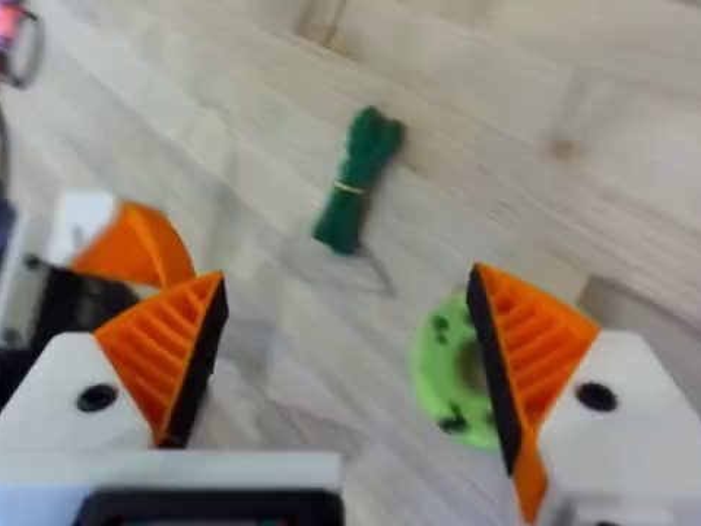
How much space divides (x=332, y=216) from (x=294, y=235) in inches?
2.32

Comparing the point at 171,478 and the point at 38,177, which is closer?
the point at 171,478

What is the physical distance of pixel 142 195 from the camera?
53.4 centimetres

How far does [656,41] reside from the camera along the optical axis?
27.4cm

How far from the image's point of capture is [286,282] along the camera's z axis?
412mm

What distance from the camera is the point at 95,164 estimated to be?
59.2 centimetres

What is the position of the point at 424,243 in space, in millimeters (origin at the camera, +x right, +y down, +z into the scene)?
(47, -13, 347)

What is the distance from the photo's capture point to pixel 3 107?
759 millimetres

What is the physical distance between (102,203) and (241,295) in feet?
0.655

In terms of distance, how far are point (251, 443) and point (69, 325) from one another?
0.612 ft

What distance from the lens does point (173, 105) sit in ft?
1.680

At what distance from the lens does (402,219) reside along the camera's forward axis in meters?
0.357

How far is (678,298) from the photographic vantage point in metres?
0.267

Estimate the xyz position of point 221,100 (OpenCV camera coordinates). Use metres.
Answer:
(-0.115, -0.146, 0.471)

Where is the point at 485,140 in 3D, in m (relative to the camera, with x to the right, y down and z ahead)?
(0.081, -0.074, 0.326)

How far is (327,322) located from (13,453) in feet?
0.922

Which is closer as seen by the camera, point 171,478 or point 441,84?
point 171,478

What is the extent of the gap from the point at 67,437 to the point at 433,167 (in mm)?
275

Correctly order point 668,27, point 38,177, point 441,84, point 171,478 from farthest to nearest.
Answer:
1. point 38,177
2. point 441,84
3. point 668,27
4. point 171,478

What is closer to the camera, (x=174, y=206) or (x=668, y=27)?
(x=668, y=27)

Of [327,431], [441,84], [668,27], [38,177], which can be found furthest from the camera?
[38,177]

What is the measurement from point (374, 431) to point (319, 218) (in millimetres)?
149

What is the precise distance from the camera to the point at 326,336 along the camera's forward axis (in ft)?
1.273
